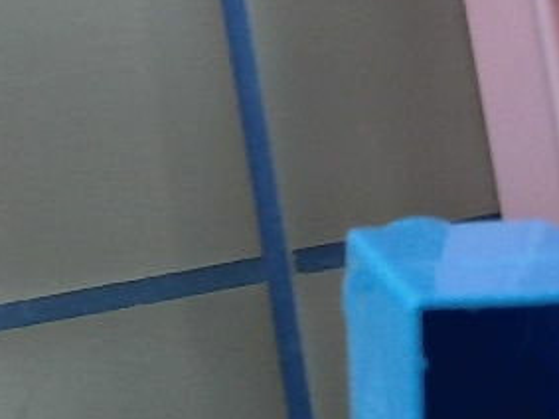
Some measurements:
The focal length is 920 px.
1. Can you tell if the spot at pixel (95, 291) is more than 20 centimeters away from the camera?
Yes
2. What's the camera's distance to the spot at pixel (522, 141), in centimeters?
About 31.9 centimeters.
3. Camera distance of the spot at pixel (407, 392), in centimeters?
It's 11.2 centimeters away.
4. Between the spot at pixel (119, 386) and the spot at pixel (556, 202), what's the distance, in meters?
Approximately 0.182 meters.
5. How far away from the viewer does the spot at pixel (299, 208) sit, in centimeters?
It's 37.1 centimeters away.
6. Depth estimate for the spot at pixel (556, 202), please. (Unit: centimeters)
I'd say 28.7 centimeters.
